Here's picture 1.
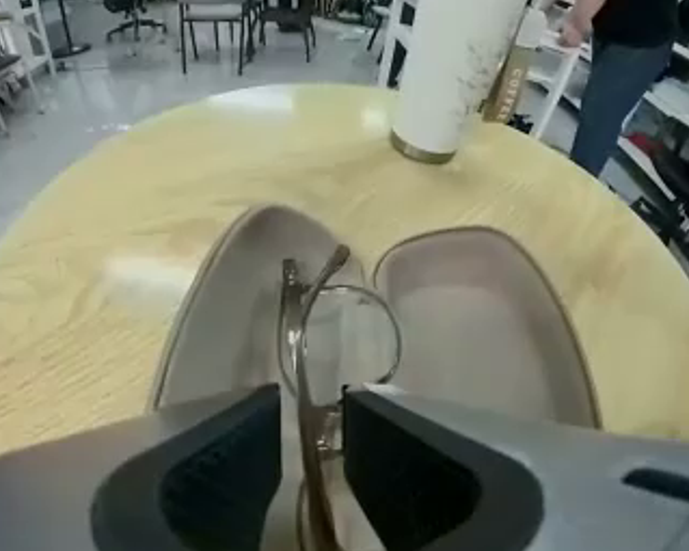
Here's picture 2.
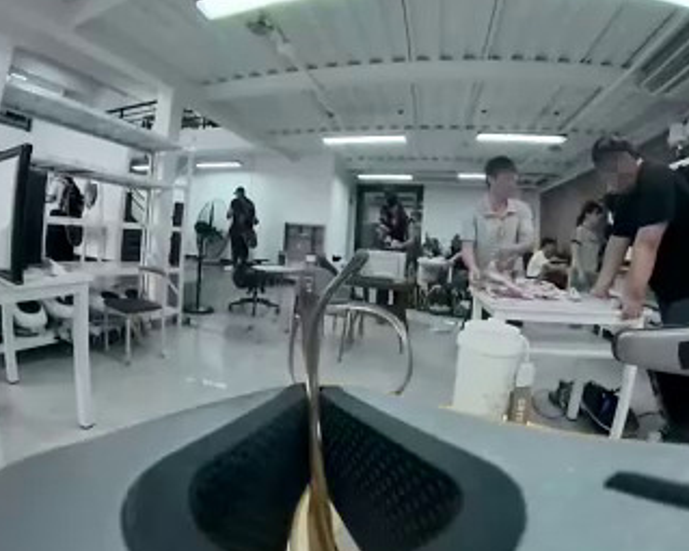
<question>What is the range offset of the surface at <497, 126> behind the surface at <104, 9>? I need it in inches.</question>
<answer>Roughly 115.5 inches.</answer>
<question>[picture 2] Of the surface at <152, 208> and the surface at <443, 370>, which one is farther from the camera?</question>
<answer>The surface at <152, 208>, I'd say.</answer>
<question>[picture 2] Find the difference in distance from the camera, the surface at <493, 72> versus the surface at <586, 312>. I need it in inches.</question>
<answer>Around 57.0 inches deeper.</answer>
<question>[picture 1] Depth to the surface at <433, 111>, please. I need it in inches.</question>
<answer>The depth is 9.4 inches.</answer>
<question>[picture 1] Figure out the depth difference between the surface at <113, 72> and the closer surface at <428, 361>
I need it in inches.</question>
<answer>About 65.2 inches.</answer>
